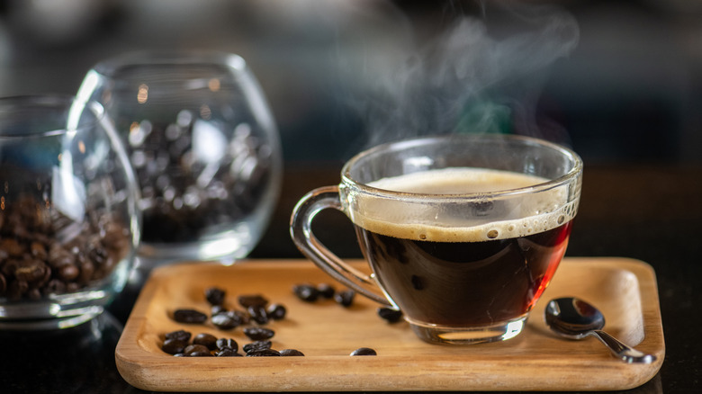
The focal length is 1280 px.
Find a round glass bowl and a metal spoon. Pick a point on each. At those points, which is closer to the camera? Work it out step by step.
Round glass bowl: pixel (193, 151), depth ≈ 63.0 cm
Metal spoon: pixel (588, 326), depth ≈ 52.3 cm
Comparison: 52.3 < 63.0
Answer: metal spoon
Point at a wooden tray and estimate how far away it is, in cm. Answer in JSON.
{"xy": [390, 339], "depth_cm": 53.3}
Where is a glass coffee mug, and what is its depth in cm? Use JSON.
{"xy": [453, 229], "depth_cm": 49.3}
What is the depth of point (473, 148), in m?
0.572
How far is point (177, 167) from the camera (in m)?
0.628
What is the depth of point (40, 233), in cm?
54.1
